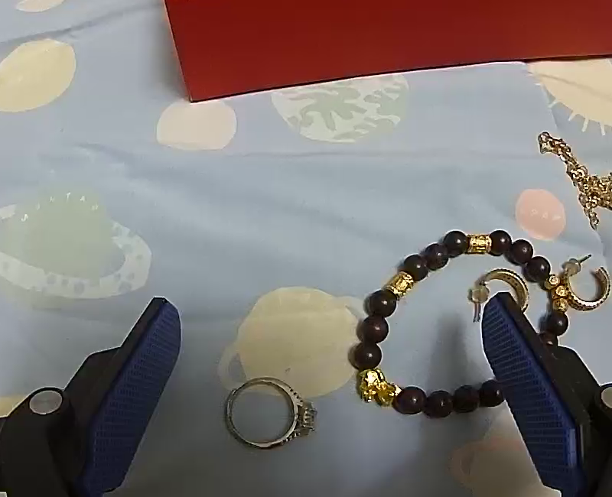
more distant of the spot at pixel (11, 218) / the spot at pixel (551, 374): the spot at pixel (11, 218)
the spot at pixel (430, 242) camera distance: 146 mm
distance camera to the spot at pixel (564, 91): 177 mm
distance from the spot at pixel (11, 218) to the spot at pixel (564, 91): 229 mm
